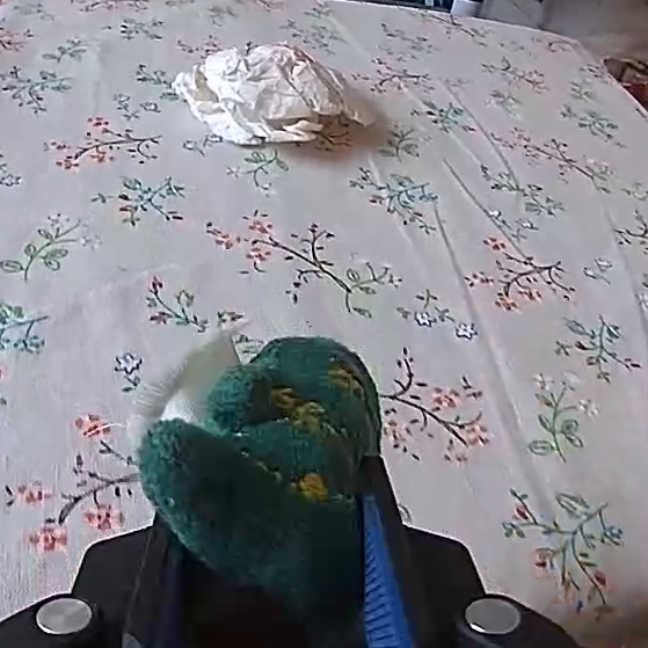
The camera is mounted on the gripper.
Question: Against the green fuzzy toy-like scrap as a reference, what is the depth of the floral cloth at 504,267 relative to the camera? Answer farther or closer.
Answer: farther

Question: To reach where the crumpled white paper ball sits, must the green fuzzy toy-like scrap move closer to the camera or farther from the camera?
Answer: farther

Question: Looking at the picture, would you say the green fuzzy toy-like scrap is left or right of the floral cloth at 504,267?
Answer: left

Question: Across the image, toward the floral cloth at 504,267, which way does the crumpled white paper ball need to go? Left or right?
Answer: right

